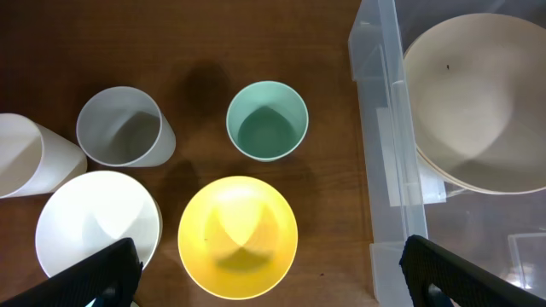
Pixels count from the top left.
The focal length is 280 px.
In gripper-forward terms, how far away is the green cup at x=268, y=116 from the tips? (in millimetres) -> 252 mm
Give the horizontal offset in the image from the fingertips to the green cup at x=268, y=116. (in millimetres) -> Left 6 mm
